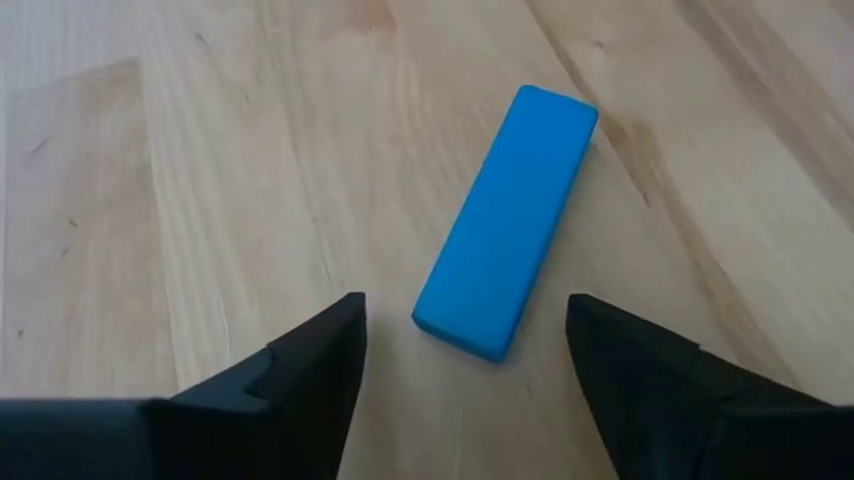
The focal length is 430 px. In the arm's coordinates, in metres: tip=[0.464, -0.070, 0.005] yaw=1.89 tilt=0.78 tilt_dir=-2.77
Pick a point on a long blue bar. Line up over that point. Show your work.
Long blue bar: at (506, 222)
Spot straight below the gripper: (470, 320)
Offset right in the picture ~ 0.009 m
Offset up in the picture ~ 0.022 m
Picture right, in the arm's axes = (cos(yaw), sin(yaw)) = (cos(1.89), sin(1.89)) = (-0.314, 0.949)
Picture up, in the arm's axes = (-sin(yaw), cos(yaw)) = (-0.949, -0.314)
Move = offset right * picture right + offset up * picture up = 0.009 * (-0.314, 0.949) + 0.022 * (-0.949, -0.314) = (-0.024, 0.002) m
New position = tip + move = (0.464, -0.070) + (-0.024, 0.002) = (0.440, -0.068) m
Distance to move = sqrt((-0.024)**2 + 0.002**2) = 0.024 m
Lined up already (within 0.02 m)? 0.024 >= 0.02, so no
